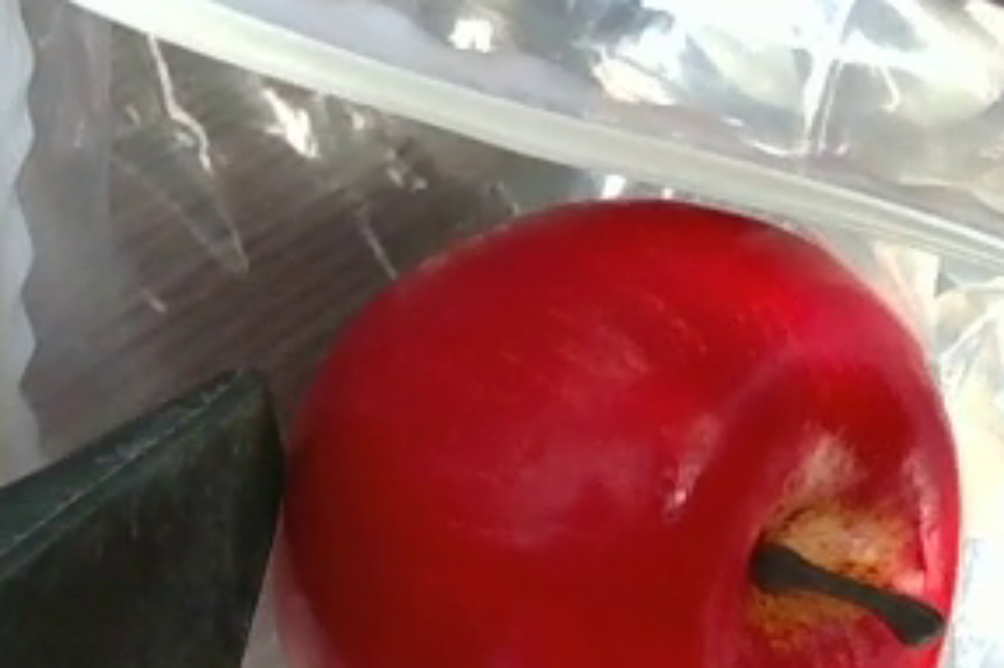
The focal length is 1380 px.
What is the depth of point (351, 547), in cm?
13.0
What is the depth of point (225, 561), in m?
0.130
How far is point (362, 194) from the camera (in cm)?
17.8
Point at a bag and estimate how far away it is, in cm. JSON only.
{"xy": [215, 120], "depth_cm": 16.4}
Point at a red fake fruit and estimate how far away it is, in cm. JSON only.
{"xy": [620, 568], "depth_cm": 12.4}
